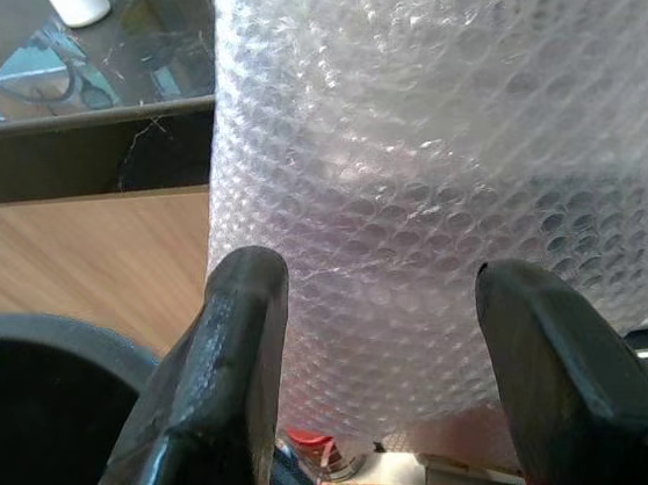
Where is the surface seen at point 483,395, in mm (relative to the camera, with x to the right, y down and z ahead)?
(60, 57, 176)

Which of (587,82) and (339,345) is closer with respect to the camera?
(587,82)

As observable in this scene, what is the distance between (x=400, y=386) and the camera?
17.8 cm

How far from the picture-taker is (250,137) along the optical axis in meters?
0.138

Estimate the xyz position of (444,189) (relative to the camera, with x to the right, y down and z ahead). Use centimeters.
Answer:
(3.1, -1.4, 12.0)

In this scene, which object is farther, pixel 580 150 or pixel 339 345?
pixel 339 345

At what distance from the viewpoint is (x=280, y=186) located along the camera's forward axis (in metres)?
0.138

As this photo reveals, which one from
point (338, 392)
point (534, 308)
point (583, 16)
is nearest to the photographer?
point (534, 308)

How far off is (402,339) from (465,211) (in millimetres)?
55

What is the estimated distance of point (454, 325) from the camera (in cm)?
15.1

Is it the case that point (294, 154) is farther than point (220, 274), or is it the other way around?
point (294, 154)

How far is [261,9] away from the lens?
116 millimetres

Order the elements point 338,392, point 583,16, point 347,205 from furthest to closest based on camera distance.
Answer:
point 338,392, point 347,205, point 583,16

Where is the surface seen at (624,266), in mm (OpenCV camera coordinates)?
(95, 8, 147)

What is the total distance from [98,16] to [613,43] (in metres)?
0.537

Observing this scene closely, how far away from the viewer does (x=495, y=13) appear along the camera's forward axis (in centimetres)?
9.5

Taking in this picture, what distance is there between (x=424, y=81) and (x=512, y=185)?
1.42 inches

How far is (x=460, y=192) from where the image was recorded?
120 millimetres

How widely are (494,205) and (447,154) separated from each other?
0.019 metres

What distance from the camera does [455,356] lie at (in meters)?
0.162

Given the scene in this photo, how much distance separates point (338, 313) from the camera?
0.514ft

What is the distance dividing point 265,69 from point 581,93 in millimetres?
78

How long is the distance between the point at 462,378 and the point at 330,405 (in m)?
0.055
